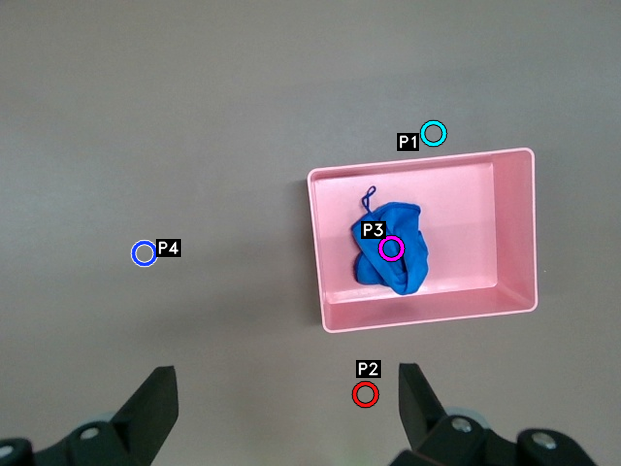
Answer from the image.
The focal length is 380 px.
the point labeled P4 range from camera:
25 inches.
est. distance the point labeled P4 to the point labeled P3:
16 inches.
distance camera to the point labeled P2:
26 inches.
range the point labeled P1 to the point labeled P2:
18 inches.
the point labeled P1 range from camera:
24 inches.
